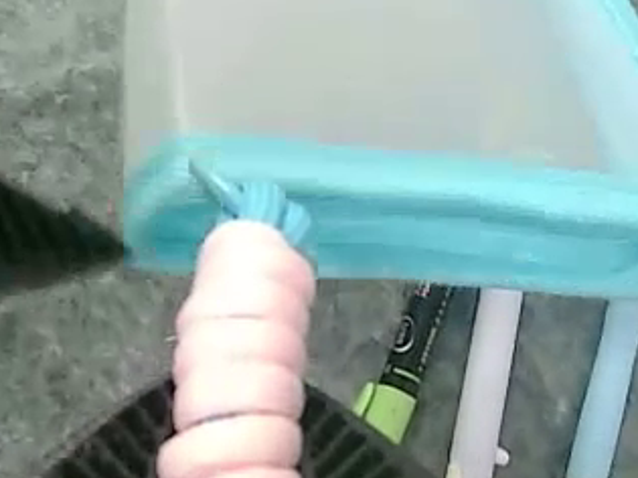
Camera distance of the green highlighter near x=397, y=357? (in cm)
I'd say 25.7 cm.
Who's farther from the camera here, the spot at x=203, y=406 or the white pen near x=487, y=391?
That's the white pen near x=487, y=391.
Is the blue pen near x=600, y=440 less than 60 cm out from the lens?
yes
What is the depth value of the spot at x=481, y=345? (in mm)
It's about 259 mm away.
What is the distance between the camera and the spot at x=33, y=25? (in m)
Depth: 0.266 m.
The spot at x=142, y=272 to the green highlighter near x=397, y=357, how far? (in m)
Just about 0.075 m.
